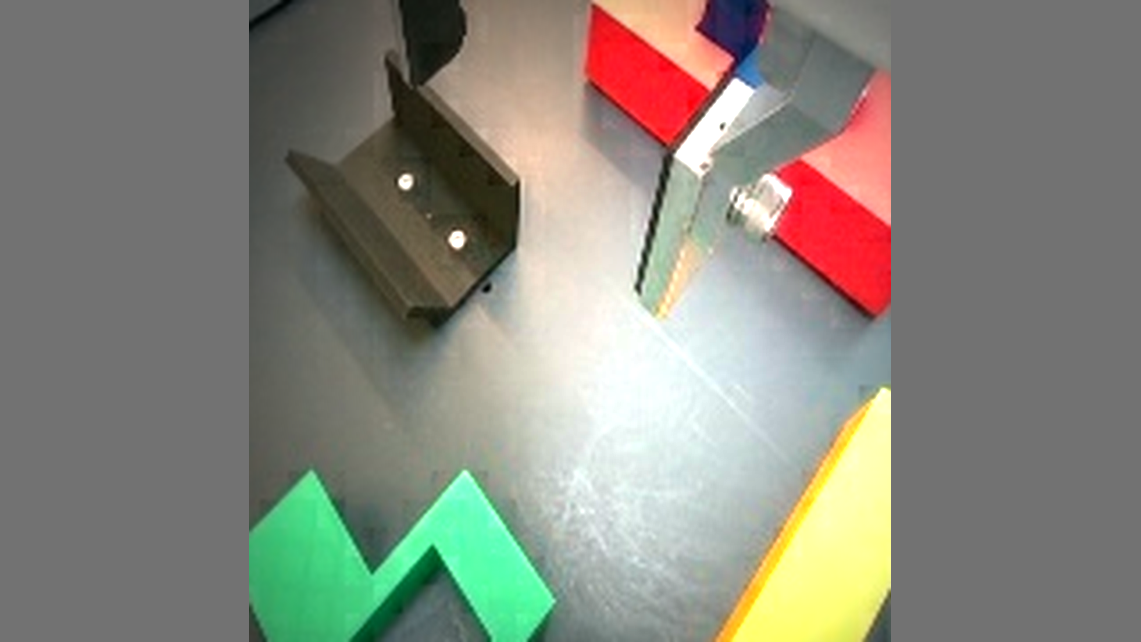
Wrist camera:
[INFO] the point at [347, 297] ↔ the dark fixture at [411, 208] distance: 60 mm
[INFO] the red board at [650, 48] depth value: 363 mm
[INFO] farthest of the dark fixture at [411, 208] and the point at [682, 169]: The dark fixture at [411, 208]
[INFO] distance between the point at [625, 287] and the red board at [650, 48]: 120 mm
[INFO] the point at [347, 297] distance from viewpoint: 329 mm
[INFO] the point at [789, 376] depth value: 339 mm
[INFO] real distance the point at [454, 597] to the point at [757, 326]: 210 mm
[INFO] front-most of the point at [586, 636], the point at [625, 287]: The point at [586, 636]
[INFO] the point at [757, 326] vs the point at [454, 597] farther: The point at [757, 326]
